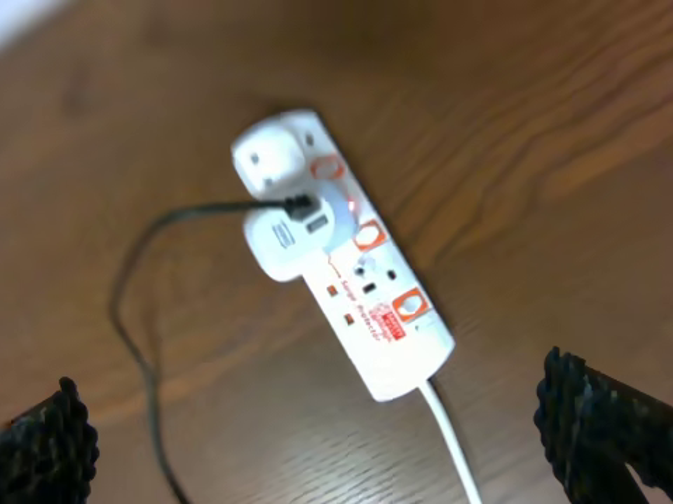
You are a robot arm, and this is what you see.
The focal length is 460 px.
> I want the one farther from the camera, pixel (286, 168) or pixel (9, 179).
pixel (9, 179)
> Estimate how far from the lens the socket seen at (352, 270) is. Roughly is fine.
31 cm
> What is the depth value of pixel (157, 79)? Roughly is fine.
36 cm
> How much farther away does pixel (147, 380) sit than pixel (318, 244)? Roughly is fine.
6 cm
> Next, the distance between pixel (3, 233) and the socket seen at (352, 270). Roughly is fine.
30 cm
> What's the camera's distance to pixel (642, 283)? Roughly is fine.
32 cm
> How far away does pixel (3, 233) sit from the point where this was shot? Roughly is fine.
37 cm
